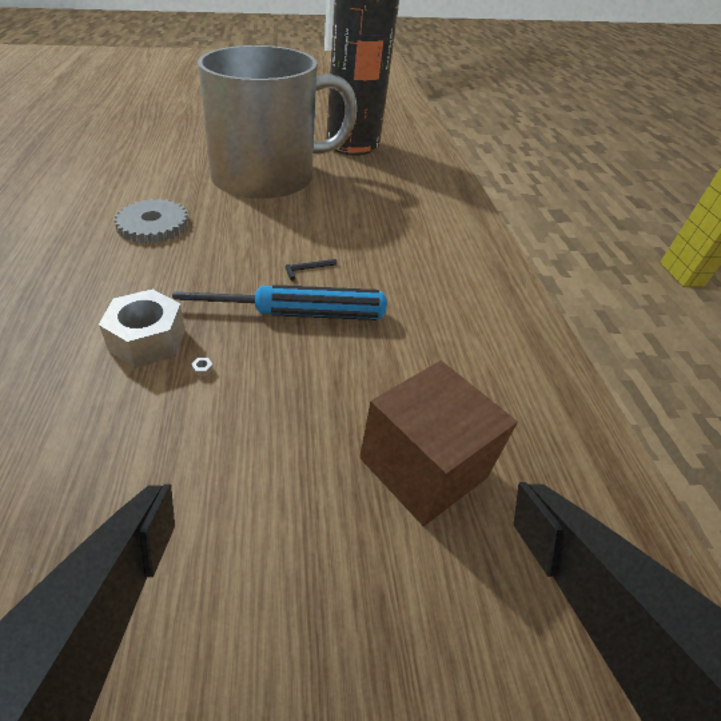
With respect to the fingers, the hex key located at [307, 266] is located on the left.
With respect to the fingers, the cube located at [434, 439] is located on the right.
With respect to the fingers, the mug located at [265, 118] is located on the left.
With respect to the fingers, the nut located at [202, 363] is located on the left.
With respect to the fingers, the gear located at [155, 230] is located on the left.
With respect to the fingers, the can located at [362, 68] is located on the right.
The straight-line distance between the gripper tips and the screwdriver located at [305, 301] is 166 millimeters.
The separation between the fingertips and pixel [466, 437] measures 70 millimeters.
